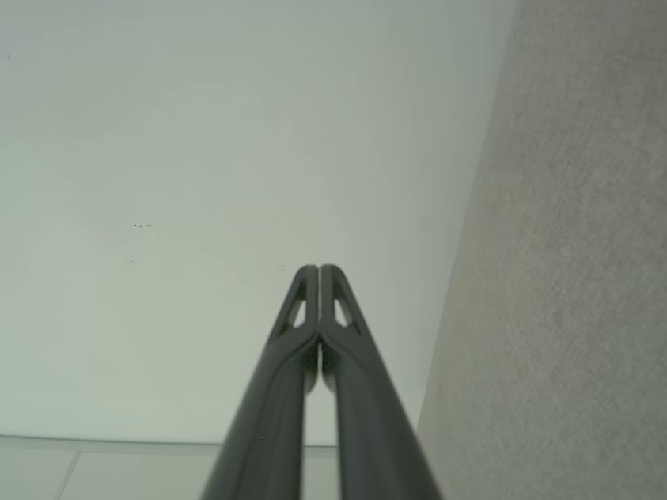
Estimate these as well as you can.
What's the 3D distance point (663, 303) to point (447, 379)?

~28 cm

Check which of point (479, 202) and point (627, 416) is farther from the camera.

Probably point (479, 202).

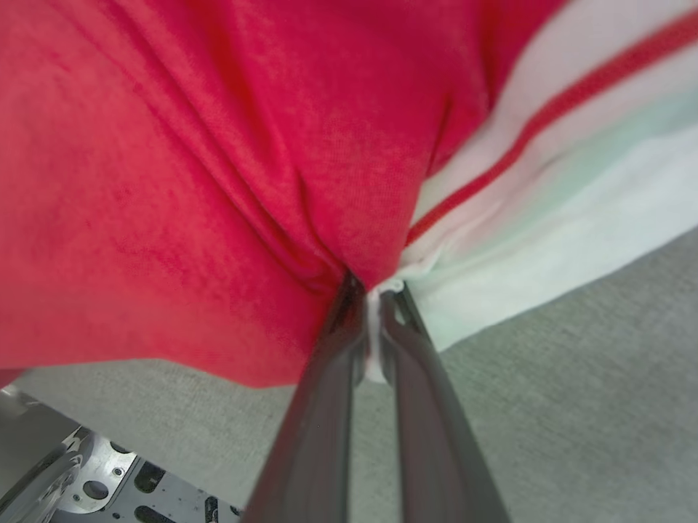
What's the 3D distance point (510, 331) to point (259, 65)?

~10 cm

